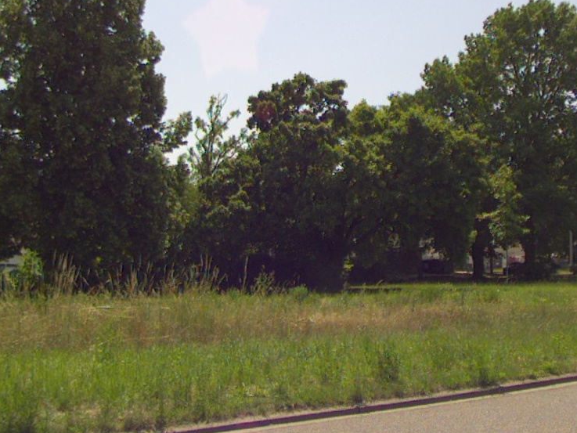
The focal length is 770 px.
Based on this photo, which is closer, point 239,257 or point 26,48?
point 26,48

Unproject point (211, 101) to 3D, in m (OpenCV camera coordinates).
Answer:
(-4.87, -6.98, 48.65)

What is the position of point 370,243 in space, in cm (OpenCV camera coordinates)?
(533, 169, 5021)

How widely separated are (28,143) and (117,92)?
3.76 meters

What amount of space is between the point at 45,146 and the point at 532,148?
123 ft

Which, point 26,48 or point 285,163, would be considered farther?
point 285,163

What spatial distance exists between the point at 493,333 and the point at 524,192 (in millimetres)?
41800

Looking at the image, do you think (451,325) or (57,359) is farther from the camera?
(451,325)

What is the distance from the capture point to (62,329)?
10.4 meters

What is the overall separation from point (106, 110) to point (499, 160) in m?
31.2

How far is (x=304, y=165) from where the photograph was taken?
42529 millimetres

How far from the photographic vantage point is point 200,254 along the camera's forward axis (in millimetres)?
44196

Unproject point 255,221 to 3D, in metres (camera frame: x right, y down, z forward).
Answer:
(-1.89, 0.27, 43.36)

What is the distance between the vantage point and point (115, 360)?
8551mm

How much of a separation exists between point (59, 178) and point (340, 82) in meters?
18.7

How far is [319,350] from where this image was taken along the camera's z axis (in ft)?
31.4

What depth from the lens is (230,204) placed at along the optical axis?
3928cm

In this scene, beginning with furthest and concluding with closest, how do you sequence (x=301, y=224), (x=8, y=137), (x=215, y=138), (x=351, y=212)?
(x=215, y=138) → (x=351, y=212) → (x=301, y=224) → (x=8, y=137)

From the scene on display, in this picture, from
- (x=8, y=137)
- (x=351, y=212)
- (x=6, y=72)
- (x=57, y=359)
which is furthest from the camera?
(x=351, y=212)

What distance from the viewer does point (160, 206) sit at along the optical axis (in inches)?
1230

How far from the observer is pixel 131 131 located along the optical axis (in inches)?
1179

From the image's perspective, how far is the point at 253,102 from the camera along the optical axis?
4042cm

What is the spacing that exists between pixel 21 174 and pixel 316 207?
48.9 feet
